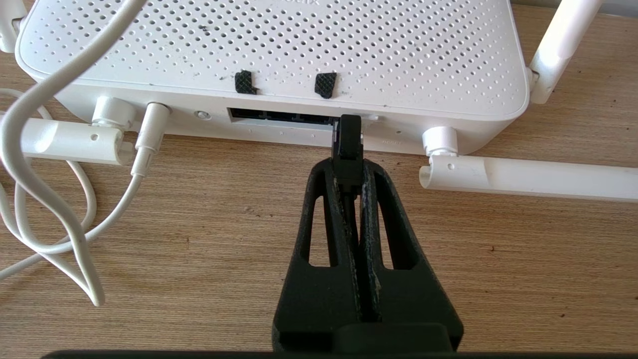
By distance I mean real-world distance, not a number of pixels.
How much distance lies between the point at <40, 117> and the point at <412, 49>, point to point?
16 cm
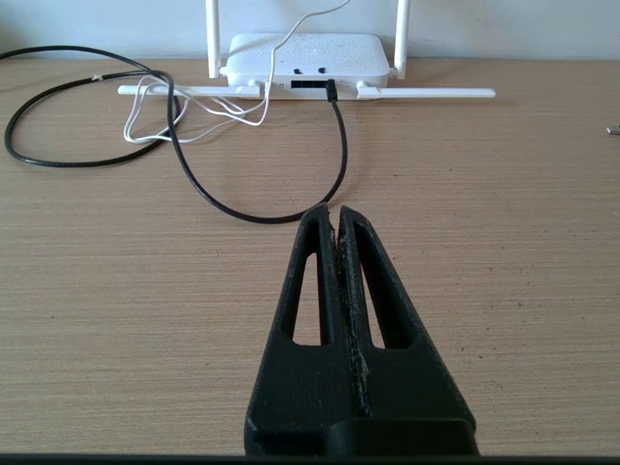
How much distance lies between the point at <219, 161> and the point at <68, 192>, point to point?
16 cm
